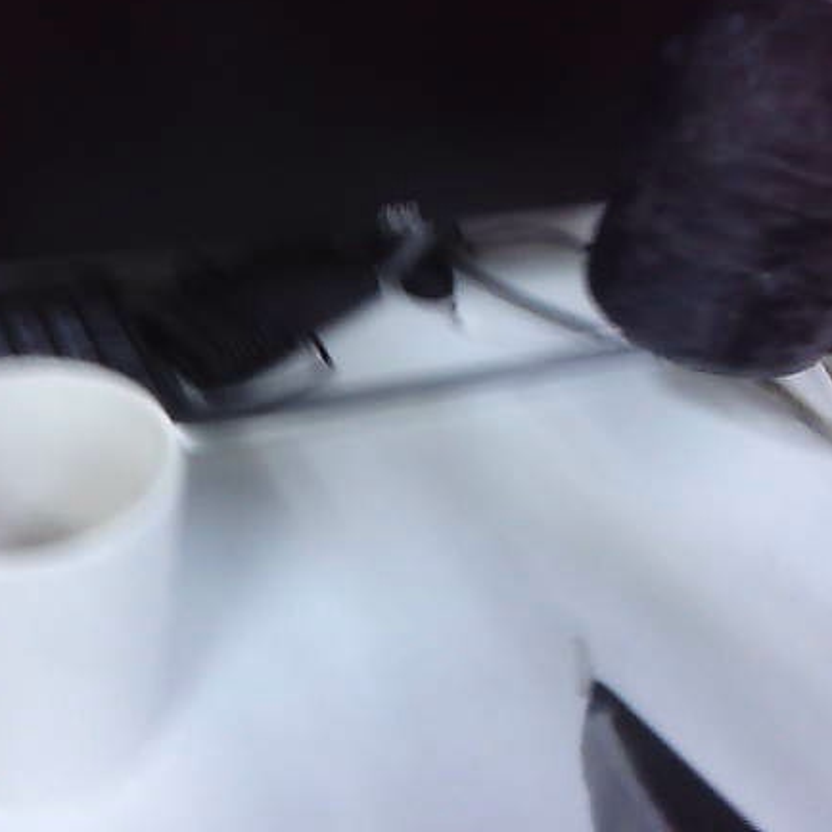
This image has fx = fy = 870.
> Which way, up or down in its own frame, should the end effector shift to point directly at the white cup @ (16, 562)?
down
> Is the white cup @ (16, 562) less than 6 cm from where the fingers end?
No.
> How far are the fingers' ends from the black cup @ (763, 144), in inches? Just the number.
6.6
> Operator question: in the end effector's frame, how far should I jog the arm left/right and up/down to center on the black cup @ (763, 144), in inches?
right by 4.0, up by 1.2
